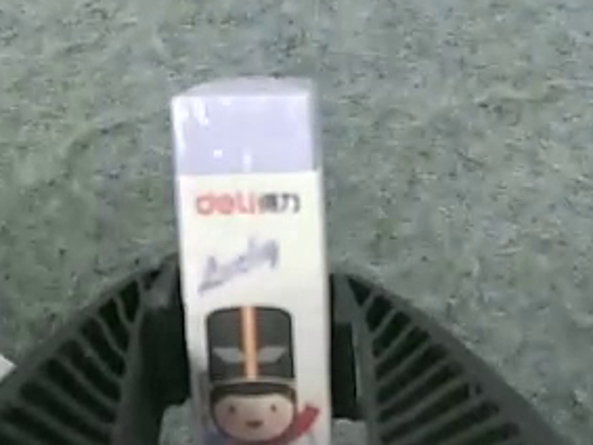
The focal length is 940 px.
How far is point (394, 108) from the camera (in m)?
0.337
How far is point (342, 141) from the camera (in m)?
0.332
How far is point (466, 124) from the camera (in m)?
0.334
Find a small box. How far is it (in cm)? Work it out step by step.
Location: (250, 297)
Edge pixels: (188, 344), (330, 335)
Span in the image = √((330 − 188)² + (344 − 335)²) = 142 px
Physical span ≈ 1.8 cm
Depth = focal length × physical span ÷ span in the image = 940 × 1.8 ÷ 142 = 11.9 cm
